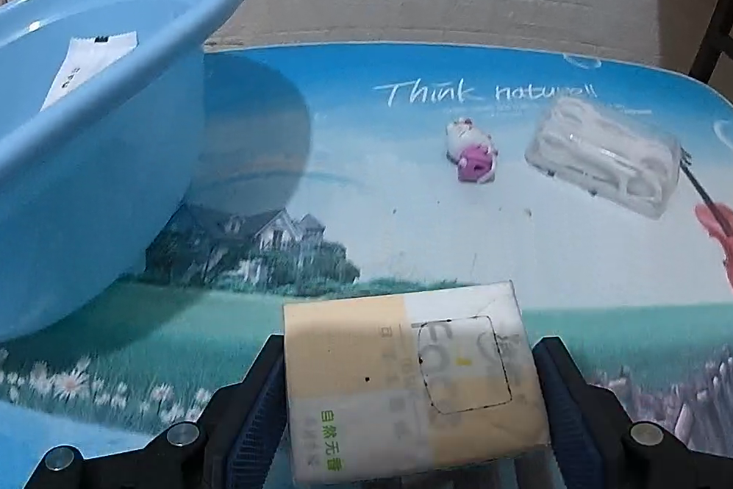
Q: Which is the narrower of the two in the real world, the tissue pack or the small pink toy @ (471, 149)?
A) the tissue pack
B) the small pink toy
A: B
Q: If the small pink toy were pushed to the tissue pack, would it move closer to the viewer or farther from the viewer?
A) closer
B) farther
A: A
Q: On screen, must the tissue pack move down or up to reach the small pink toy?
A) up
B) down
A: A
